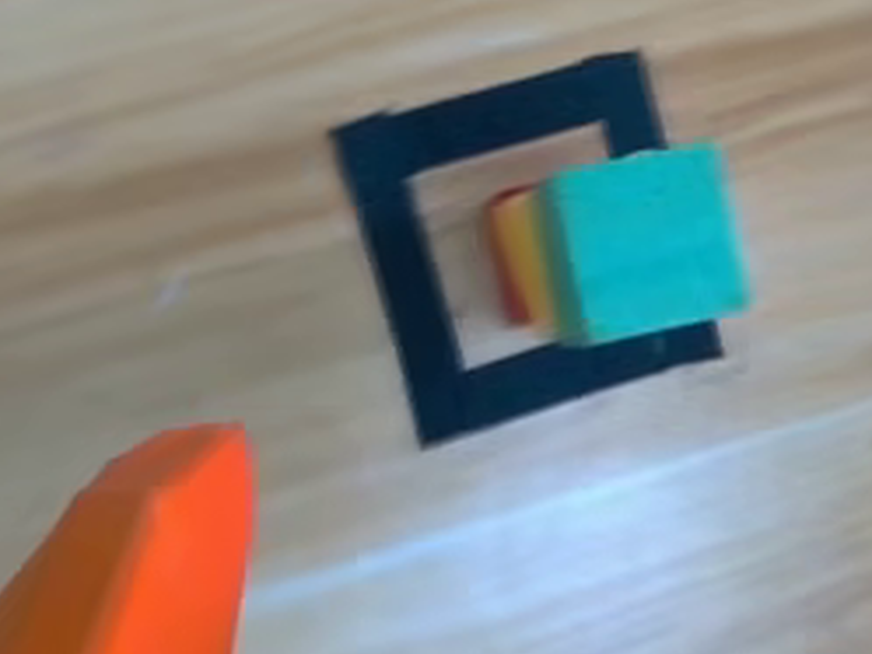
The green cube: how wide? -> Roughly 1.8 inches.
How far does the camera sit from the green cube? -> Roughly 12.6 inches from the viewpoint.
